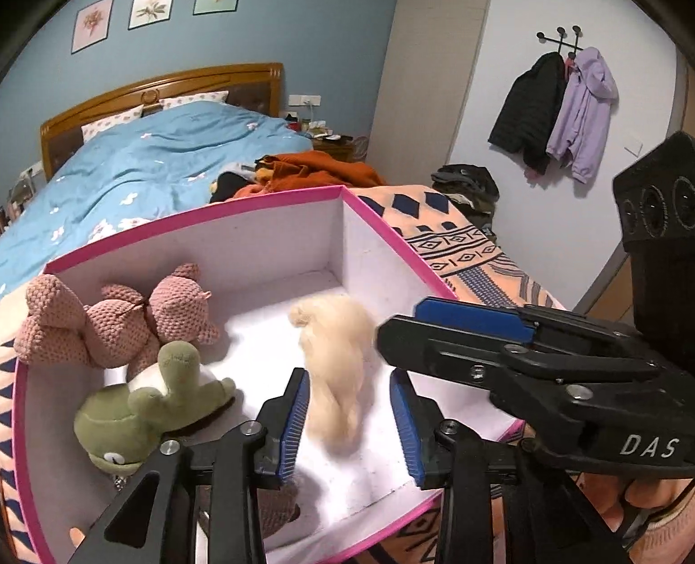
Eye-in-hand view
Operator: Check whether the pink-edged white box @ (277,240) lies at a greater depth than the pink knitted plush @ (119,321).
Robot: yes
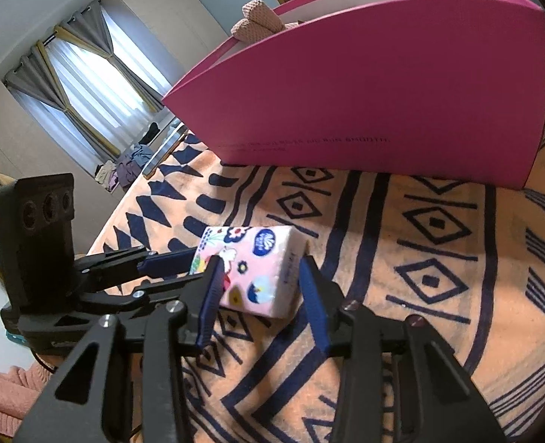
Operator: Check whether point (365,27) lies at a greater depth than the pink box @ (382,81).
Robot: no
